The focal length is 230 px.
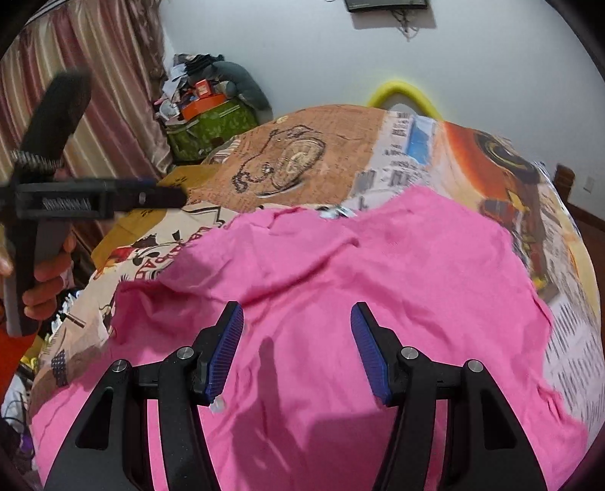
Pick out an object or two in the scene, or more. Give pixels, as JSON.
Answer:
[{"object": "printed bedspread", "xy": [492, 158]}]

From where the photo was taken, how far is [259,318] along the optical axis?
0.159m

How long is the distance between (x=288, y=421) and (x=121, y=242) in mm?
703

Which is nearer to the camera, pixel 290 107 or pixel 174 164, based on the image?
pixel 290 107

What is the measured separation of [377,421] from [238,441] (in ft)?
0.289

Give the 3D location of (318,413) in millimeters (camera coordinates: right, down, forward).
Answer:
(10, 94, 107)

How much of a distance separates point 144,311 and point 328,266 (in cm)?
19.3

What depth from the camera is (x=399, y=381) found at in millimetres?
64

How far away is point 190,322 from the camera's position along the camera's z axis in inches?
7.10

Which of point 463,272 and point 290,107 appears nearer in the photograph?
point 463,272

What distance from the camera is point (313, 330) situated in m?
0.146

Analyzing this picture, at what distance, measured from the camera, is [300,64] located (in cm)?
108.4

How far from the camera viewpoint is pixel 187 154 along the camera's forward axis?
4.836ft

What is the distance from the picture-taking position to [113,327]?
0.183m

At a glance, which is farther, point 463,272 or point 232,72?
point 232,72

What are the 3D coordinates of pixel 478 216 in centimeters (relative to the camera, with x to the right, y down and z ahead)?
(16.0, -2.8, 17.0)

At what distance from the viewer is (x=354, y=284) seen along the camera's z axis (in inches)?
6.52

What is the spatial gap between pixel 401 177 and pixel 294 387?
0.267m
